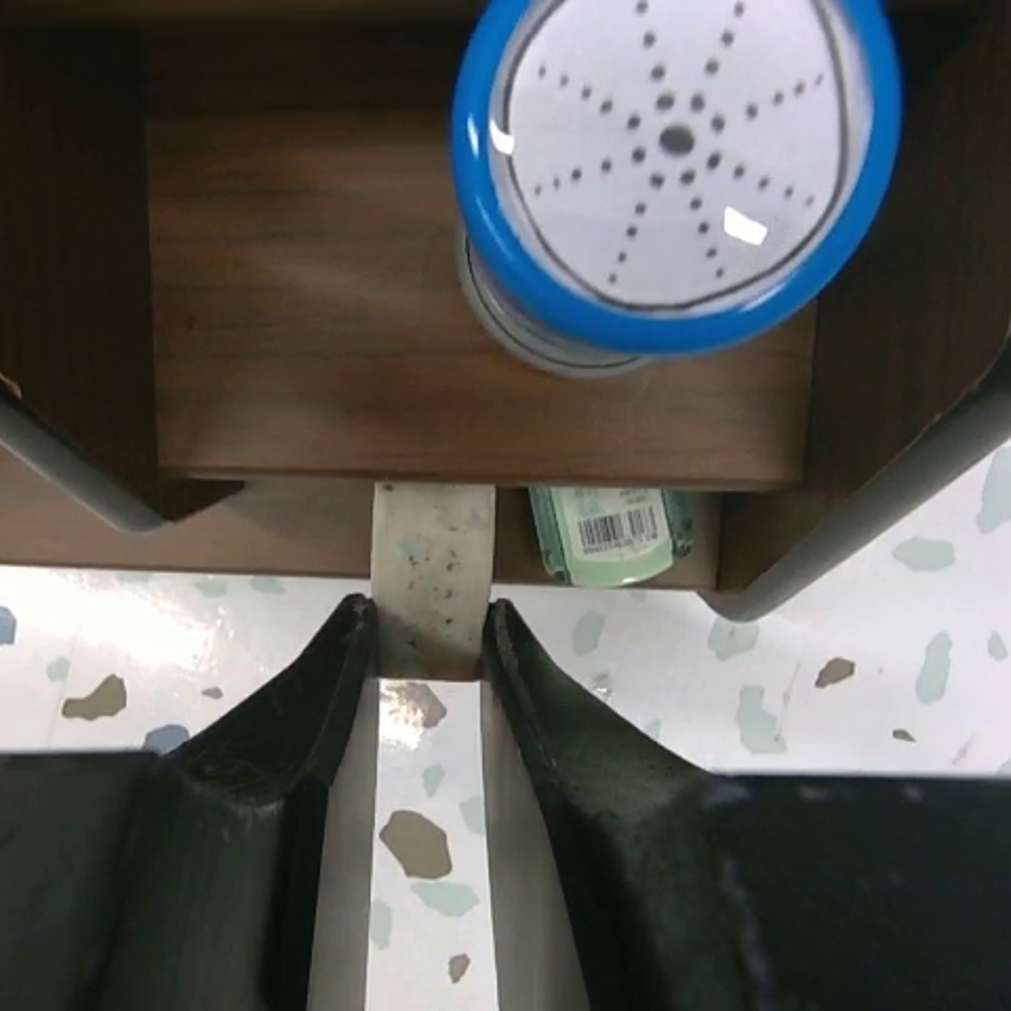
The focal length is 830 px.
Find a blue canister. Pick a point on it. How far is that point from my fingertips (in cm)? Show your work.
Where the fingertips would meet: at (430, 618), depth: about 14.9 cm
Blue canister: at (677, 163), depth: about 5.1 cm
Forward = object depth - fingertip depth = 5.1 - 14.9 = -9.8 cm
Right of the fingertips: about 1.6 cm
Down from the fingertips: about -4.0 cm
Total distance = sqrt(forward^2 + right^2 + down^2) = sqrt((-9.8)^2 + 1.6^2 + (-4.0)^2) = 10.7 cm
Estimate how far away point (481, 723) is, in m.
0.089
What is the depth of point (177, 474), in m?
0.122
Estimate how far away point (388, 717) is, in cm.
9.2
